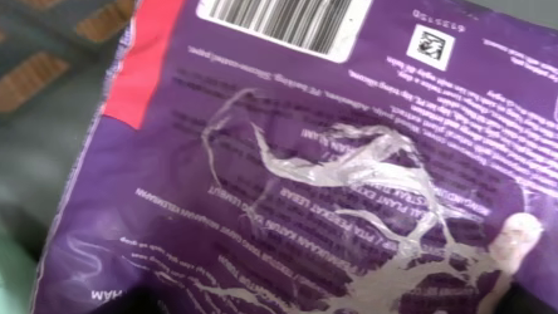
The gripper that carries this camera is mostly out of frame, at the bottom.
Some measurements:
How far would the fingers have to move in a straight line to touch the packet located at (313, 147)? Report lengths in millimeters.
Approx. 41 millimeters
